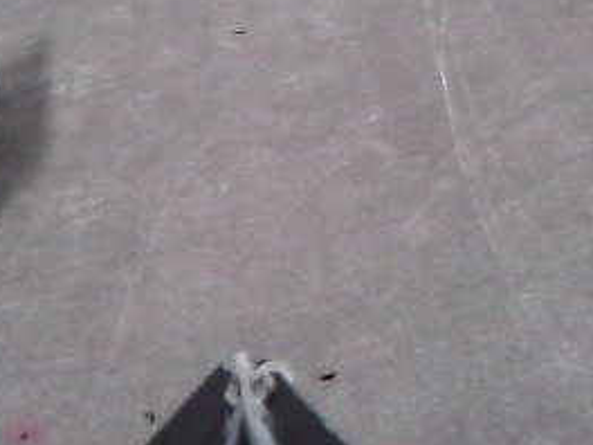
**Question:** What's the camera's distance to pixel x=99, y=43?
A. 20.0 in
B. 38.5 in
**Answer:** A

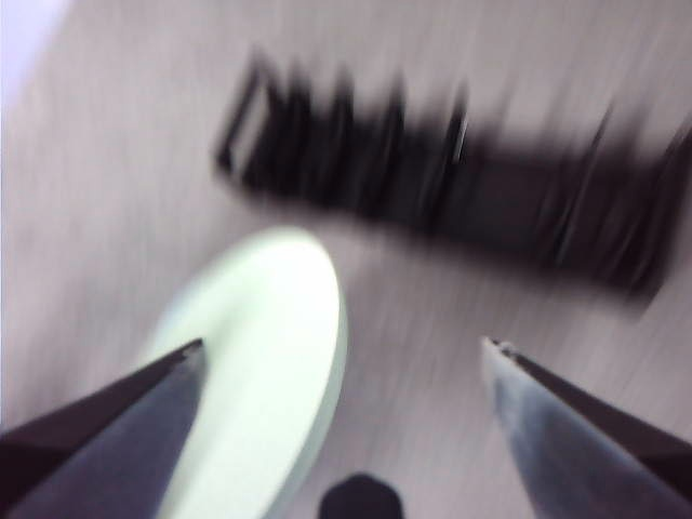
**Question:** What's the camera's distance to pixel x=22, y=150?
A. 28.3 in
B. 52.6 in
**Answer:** A

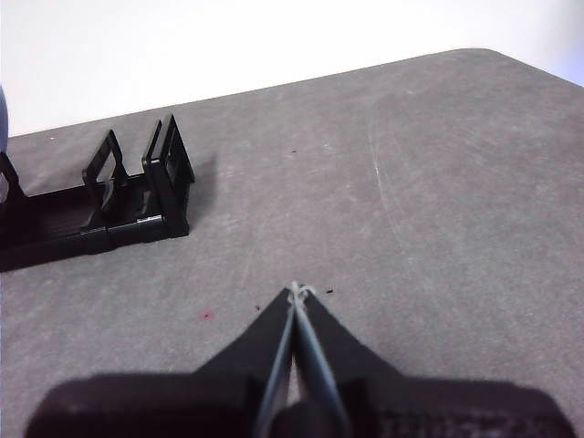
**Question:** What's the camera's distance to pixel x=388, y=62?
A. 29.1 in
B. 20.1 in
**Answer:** A

